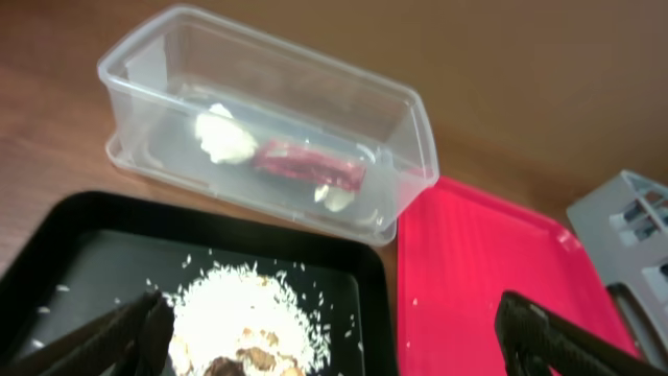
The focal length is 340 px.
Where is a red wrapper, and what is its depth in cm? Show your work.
Pixel: (290, 161)
Endpoints: (257, 152), (362, 179)
Span in pixels = √((362 - 257)² + (179 - 152)²) = 108 px
True span ≈ 10.1 cm
Depth = focal length × true span / span in pixels = 340 × 10.1 / 108 = 31.8 cm
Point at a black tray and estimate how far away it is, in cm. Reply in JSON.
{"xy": [112, 240], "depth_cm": 28.1}
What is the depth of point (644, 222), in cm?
45.0
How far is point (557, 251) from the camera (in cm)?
48.7
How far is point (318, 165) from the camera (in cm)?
31.6
